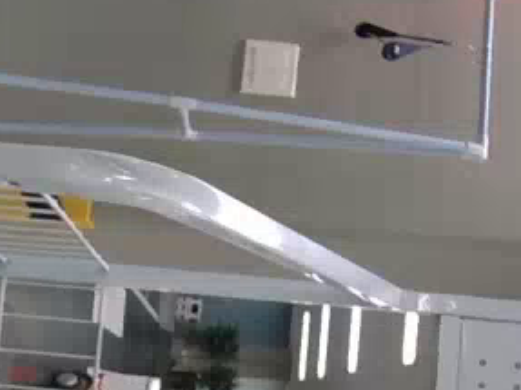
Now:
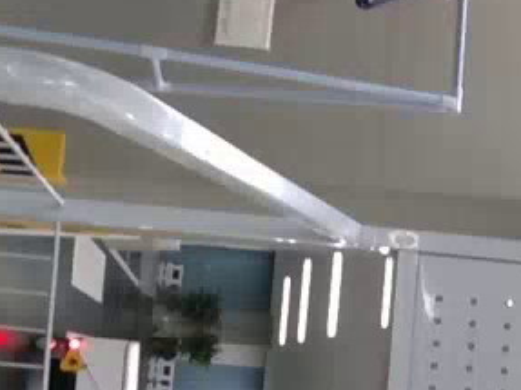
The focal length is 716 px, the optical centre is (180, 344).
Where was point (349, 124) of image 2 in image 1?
[374, 169]
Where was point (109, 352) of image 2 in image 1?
[130, 389]
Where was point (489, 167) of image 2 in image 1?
[515, 211]
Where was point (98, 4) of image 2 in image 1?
[127, 54]
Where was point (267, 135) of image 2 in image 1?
[293, 180]
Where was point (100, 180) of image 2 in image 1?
[128, 225]
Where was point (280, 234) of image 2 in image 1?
[323, 299]
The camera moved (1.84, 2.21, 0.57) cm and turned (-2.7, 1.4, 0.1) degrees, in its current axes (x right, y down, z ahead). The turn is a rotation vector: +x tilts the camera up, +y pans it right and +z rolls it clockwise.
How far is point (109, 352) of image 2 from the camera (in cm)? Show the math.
Same point in image 1: (130, 389)
Lens distortion: small
Corrected for the turn = (130, 389) rotated by (2.7, -1.4, -0.1) degrees = (113, 355)
Disparity in x = 113 − 109 = 4 px, too small to triangulate
Depth ≈ 486.3 cm
